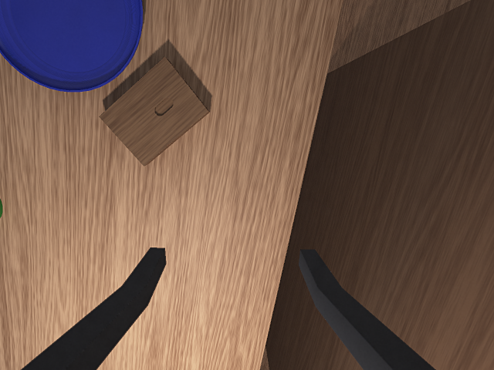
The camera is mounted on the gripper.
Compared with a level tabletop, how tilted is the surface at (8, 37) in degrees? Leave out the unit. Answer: 21
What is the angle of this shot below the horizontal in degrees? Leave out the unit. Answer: 76
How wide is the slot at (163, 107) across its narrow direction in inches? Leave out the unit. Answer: 0.7
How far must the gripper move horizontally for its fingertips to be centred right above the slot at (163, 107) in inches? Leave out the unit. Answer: 5.5
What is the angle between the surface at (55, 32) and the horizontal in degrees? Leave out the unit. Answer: 0
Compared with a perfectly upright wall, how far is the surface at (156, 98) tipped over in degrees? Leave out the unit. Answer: 89
